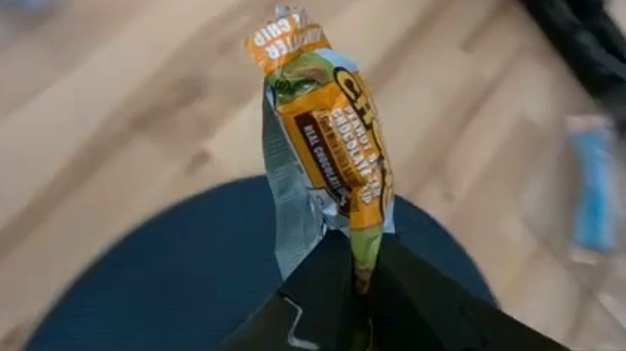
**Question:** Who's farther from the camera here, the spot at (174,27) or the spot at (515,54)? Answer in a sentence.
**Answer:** Out of the spot at (174,27) and the spot at (515,54), the one further from the camera is the spot at (515,54).

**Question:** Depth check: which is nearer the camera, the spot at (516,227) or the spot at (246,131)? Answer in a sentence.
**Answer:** Looking at the spot at (516,227) and the spot at (246,131), what sits nearer the lens is the spot at (246,131).

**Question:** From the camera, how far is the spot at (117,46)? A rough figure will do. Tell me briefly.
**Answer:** The spot at (117,46) lies at roughly 0.30m from the camera.

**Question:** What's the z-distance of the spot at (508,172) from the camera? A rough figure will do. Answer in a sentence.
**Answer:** The distance from the camera to the spot at (508,172) is 0.42m.

